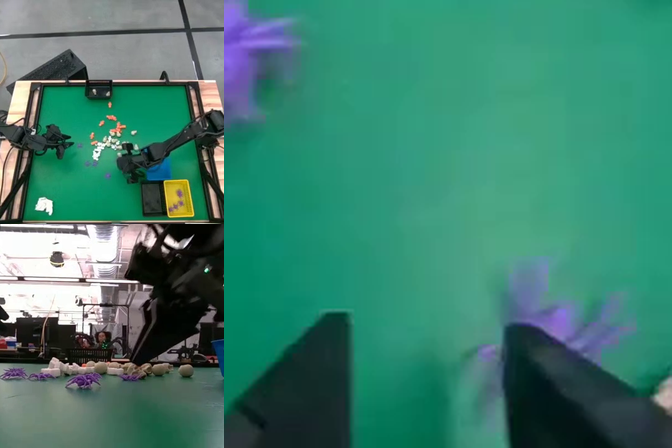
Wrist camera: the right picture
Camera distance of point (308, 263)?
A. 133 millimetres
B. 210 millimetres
A
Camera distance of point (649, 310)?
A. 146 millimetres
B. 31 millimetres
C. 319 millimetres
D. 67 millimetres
A
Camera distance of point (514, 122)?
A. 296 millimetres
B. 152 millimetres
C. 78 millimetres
B
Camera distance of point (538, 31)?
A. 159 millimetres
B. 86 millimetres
A
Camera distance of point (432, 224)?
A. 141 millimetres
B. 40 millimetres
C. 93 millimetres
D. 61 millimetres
A
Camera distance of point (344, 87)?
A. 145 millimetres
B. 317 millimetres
A
